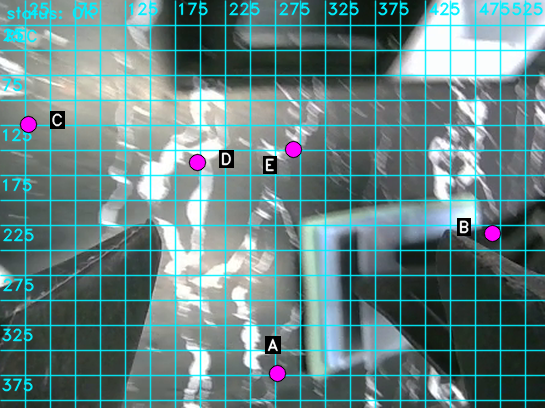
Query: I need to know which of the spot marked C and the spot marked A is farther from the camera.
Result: the spot marked A
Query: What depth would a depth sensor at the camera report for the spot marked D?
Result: 27.3 cm
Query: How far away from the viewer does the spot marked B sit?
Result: 28.4 cm
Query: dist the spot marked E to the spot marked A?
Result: 14.3 cm
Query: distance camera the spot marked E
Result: 30.0 cm
